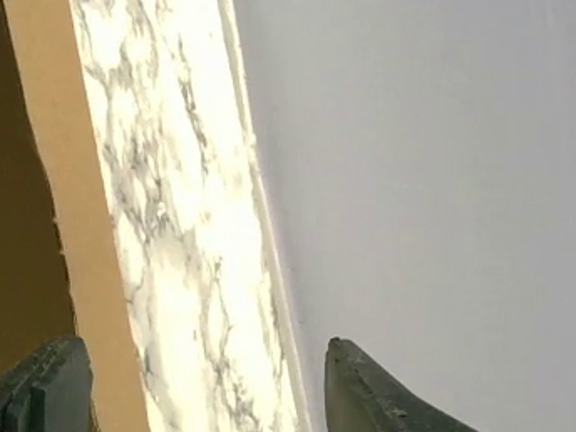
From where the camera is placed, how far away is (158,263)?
46.1 cm

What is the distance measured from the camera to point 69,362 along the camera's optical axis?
124 mm

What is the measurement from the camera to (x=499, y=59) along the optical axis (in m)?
0.552

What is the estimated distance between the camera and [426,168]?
59.1 centimetres

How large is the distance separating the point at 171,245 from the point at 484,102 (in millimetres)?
260

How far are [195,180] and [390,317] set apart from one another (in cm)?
22.3

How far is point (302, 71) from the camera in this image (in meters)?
0.612

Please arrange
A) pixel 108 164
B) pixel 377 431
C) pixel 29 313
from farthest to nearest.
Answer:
pixel 108 164, pixel 29 313, pixel 377 431

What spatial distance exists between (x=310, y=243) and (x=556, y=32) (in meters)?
0.253

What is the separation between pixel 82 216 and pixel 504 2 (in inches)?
17.14

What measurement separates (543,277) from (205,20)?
0.326m

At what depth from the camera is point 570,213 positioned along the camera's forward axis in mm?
557

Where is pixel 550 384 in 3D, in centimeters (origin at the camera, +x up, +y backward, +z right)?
(-13.6, -59.2, 20.9)

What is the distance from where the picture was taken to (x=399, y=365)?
25.17 inches

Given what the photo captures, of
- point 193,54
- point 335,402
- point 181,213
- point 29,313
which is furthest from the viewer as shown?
point 193,54

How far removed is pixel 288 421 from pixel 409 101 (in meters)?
0.285

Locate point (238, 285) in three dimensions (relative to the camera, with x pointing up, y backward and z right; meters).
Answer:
(-0.055, -0.563, -0.040)

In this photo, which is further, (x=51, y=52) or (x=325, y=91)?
(x=325, y=91)

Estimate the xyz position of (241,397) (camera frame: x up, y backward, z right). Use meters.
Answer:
(-0.139, -0.546, -0.036)

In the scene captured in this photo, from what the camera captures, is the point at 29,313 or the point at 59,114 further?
the point at 29,313

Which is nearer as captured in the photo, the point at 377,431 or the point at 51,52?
the point at 377,431

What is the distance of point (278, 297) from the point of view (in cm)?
63.1

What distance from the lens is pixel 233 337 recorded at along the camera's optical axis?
0.546m
